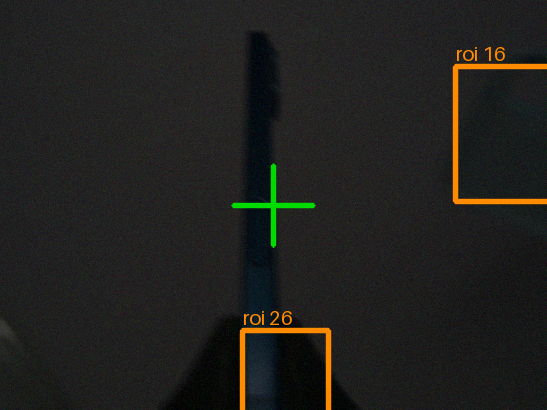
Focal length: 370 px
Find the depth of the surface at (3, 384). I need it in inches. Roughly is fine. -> 21
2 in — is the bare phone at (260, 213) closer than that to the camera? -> No
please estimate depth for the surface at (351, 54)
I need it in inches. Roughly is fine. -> 18
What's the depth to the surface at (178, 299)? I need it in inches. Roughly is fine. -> 20
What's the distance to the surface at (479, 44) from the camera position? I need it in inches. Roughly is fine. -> 17
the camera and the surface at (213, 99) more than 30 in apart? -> No
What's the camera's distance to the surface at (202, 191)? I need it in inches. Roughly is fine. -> 19
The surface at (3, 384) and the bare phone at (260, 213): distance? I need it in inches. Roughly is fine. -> 26
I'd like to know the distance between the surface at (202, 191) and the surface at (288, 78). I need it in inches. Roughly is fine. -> 7
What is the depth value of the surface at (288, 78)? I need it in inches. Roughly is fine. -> 18
